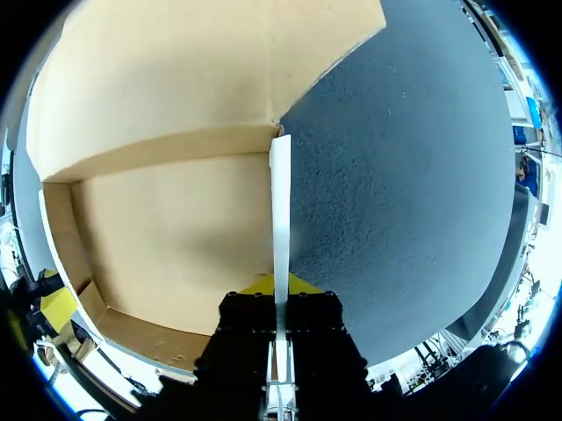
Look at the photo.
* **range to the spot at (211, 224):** 9.8 cm
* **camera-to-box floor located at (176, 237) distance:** 9.6 cm
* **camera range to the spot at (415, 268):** 12.0 cm
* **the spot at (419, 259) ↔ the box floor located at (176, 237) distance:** 17.9 cm
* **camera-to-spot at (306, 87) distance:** 8.4 cm
